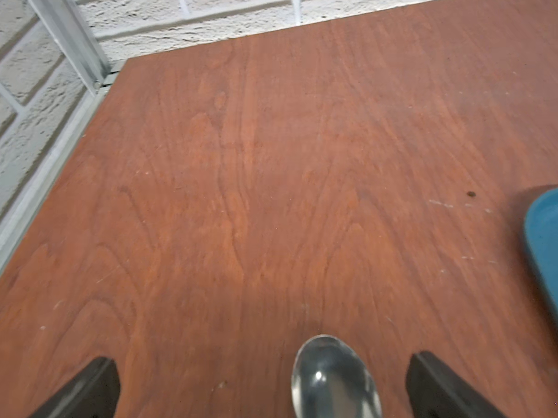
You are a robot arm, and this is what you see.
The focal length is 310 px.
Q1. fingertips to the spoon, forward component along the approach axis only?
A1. 0.3 inches

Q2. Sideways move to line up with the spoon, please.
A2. right by 1.1 inches

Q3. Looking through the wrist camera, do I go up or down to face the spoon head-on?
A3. down

